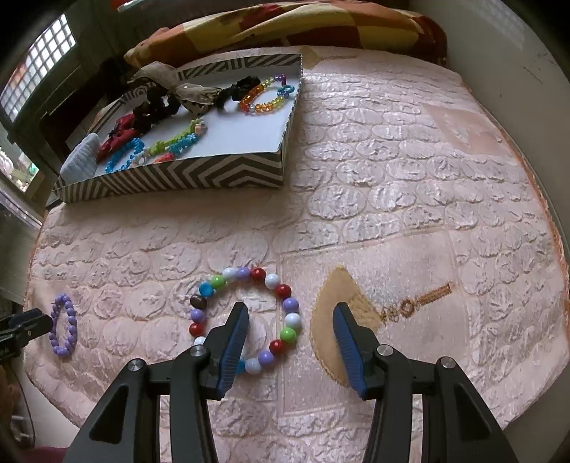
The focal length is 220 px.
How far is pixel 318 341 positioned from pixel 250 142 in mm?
168

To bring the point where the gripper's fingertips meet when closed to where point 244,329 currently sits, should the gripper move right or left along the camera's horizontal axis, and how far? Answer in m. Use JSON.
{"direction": "left", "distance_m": 0.023}

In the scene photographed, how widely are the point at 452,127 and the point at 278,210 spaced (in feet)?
0.839

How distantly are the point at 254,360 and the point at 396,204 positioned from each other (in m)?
0.143

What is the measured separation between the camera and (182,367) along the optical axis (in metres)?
0.066

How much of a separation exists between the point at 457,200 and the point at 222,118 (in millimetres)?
245

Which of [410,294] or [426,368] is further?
[410,294]

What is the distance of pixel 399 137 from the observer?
0.581ft

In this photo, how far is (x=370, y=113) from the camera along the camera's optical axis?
0.193 meters

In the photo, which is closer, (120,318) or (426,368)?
(426,368)

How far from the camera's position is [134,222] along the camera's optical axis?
15.8 cm

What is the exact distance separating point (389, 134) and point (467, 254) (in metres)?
0.134

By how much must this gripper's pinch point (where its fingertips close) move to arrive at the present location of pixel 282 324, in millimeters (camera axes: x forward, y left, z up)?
(-7, 4, -5)

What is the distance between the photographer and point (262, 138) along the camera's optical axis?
178 mm

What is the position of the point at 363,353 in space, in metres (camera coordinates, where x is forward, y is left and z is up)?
(0.075, -0.030, -0.040)

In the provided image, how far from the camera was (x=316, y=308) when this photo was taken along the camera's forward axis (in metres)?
0.124

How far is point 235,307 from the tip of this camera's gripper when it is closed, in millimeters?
34

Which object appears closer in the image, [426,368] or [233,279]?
[426,368]

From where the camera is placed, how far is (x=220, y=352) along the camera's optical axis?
79mm

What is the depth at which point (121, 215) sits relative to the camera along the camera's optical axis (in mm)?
163

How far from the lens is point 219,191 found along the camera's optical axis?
0.526ft

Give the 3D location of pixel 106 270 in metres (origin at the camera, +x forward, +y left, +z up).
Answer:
(0.143, 0.157, -0.016)

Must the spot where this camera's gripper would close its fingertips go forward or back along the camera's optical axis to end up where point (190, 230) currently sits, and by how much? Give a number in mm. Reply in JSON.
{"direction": "forward", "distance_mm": 20}

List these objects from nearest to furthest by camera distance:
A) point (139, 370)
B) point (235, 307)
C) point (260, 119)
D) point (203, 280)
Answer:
point (139, 370) → point (235, 307) → point (203, 280) → point (260, 119)

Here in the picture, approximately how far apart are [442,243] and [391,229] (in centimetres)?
4.4

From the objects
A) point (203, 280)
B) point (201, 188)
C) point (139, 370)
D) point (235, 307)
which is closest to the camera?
point (139, 370)

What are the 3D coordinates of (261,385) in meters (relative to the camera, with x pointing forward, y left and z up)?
(0.109, 0.015, -0.076)
